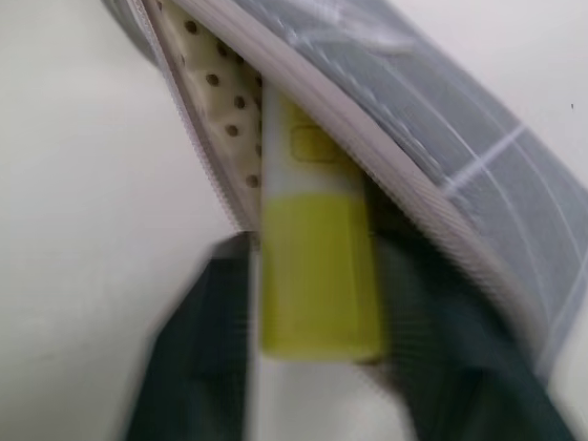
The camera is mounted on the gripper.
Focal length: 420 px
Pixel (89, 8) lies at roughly 6.7 in from the camera.
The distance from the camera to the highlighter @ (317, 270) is 3.4 in.
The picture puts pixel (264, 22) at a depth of 3.0 in.
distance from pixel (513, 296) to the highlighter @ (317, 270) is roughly 1.4 in
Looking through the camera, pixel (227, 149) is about 4.5 in away.
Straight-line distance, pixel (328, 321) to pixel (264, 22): 2.3 in.
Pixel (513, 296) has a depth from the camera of 2.6 in.
